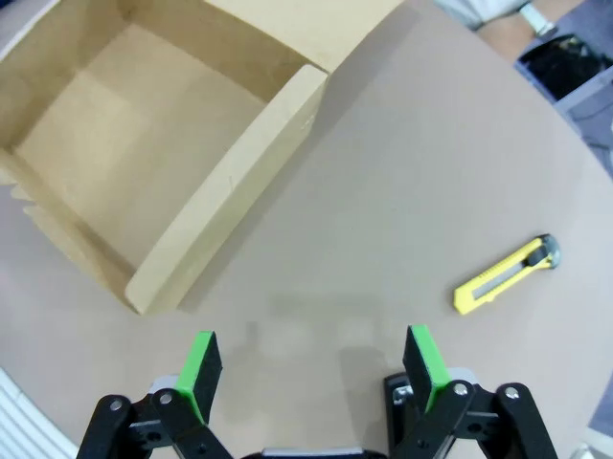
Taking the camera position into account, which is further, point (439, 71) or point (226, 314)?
point (439, 71)

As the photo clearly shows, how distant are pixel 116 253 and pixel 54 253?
0.204 feet

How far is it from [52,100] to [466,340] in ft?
1.447

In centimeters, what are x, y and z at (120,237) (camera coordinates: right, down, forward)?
(-14.8, 0.2, 24.7)

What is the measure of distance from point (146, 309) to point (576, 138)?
493 millimetres

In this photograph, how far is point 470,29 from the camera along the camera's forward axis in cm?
36.3

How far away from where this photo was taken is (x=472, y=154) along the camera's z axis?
304 millimetres

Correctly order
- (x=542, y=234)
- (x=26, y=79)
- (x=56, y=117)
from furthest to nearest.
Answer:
(x=542, y=234) > (x=56, y=117) > (x=26, y=79)

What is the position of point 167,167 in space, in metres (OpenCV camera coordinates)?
(-0.113, -0.055, 0.261)

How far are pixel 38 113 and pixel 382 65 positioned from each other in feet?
1.097

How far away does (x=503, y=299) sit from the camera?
0.935 feet

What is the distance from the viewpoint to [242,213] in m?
0.248

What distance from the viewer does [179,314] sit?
24.5 centimetres

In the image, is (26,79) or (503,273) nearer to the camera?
(26,79)

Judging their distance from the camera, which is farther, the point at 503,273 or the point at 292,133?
the point at 503,273

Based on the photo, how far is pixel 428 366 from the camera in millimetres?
106

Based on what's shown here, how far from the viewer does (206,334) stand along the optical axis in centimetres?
12.7

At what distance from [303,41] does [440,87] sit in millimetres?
180

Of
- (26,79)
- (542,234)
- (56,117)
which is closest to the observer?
(26,79)

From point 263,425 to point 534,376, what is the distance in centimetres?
26.8

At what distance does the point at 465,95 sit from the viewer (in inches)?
12.43

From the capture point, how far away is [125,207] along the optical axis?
25.1cm

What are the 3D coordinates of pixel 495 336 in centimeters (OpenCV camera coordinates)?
(17.4, 9.3, 27.8)
